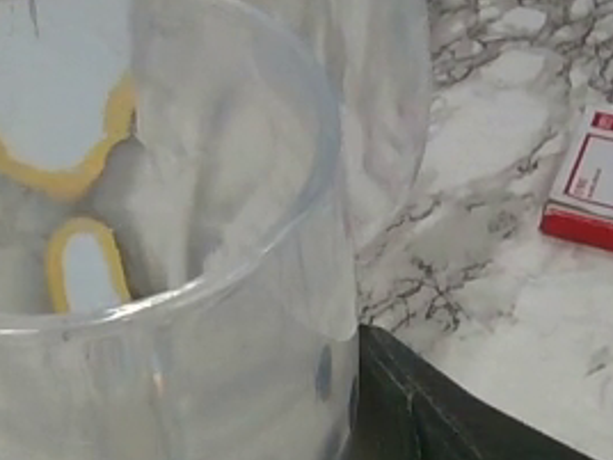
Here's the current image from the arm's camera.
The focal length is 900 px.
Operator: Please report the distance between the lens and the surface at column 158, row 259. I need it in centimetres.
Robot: Roughly 14.0 centimetres.
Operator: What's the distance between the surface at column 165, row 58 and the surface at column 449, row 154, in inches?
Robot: Roughly 11.5 inches.
